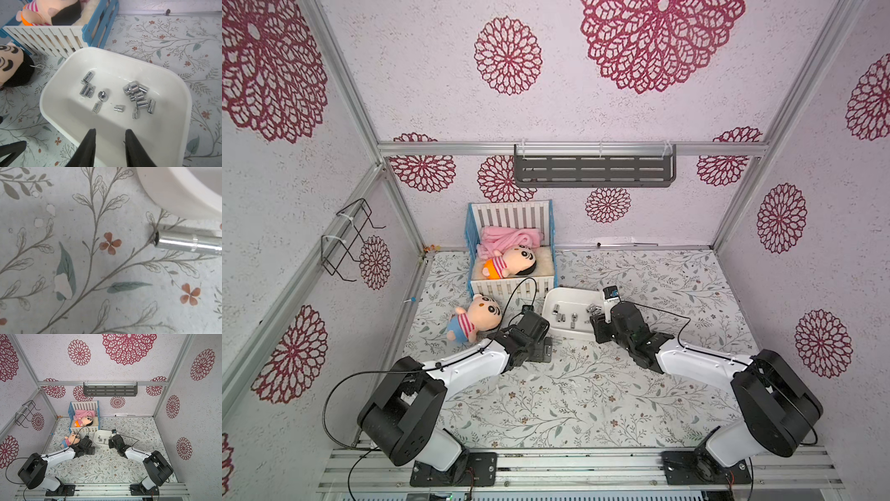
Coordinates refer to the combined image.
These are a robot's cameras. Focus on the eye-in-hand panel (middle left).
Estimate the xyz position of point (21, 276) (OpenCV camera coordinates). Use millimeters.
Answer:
(-58, 15, 140)

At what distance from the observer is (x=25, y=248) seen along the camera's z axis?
14.1 cm

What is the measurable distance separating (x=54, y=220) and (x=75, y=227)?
0.015 meters

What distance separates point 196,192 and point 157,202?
54 millimetres

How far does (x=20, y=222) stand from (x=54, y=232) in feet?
0.078

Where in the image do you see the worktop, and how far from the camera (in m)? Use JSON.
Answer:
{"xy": [35, 273], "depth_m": 0.141}

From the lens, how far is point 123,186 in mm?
147

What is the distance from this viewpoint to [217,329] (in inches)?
6.02

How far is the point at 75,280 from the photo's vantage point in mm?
144

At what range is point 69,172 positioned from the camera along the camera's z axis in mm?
144

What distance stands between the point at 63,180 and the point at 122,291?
0.262ft

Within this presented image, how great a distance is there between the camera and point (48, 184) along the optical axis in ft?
0.467

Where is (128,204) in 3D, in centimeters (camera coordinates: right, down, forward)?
(1.1, -3.0, 14.8)

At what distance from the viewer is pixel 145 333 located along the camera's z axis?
0.148 m

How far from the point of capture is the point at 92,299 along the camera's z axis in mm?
145
